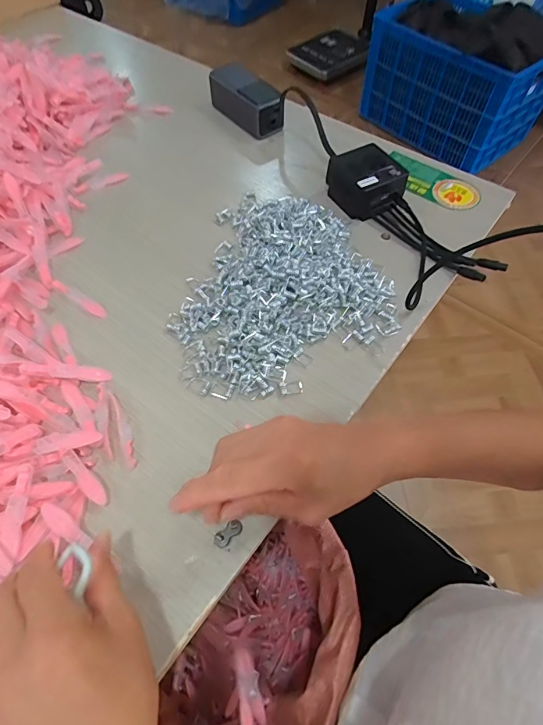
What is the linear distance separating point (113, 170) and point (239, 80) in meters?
0.228

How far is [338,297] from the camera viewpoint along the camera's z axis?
447 mm

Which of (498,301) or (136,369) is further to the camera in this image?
(498,301)

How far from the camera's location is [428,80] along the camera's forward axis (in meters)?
1.443

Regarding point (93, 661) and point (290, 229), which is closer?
point (93, 661)

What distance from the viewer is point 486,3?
1.517 metres

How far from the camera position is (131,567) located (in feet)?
1.070

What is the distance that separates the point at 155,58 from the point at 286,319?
0.648m

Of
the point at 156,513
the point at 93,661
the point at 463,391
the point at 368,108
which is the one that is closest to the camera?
the point at 93,661

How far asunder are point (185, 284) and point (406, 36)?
54.92 inches

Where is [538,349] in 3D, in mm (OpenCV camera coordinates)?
(807, -38, 1262)

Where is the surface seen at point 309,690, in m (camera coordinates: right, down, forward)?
(0.040, 0.348, 0.442)

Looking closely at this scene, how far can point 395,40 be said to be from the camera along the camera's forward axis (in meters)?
1.386

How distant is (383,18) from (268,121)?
119.1 cm

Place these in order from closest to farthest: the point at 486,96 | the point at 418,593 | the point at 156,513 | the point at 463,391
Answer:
the point at 156,513
the point at 418,593
the point at 463,391
the point at 486,96

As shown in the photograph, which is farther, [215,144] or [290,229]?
[215,144]

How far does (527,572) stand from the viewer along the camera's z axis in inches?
37.84

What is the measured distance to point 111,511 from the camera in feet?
1.142

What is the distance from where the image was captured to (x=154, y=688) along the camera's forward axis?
0.780 ft

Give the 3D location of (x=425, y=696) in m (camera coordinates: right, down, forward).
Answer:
(0.107, 0.231, 0.289)

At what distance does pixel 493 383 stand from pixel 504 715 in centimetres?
116.5

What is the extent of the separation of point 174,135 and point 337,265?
1.093ft

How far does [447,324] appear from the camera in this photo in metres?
1.320
